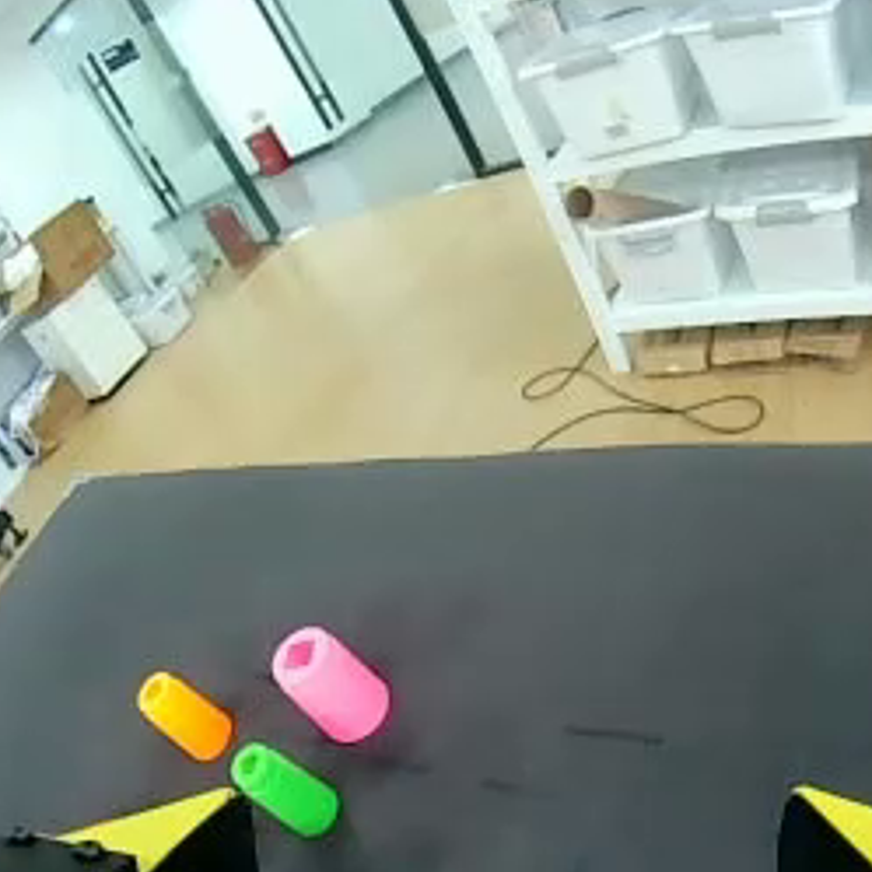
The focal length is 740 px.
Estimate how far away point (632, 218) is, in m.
1.460
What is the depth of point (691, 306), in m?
1.521
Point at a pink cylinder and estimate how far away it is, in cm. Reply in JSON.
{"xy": [334, 684], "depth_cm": 34.5}
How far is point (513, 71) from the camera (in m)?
1.285
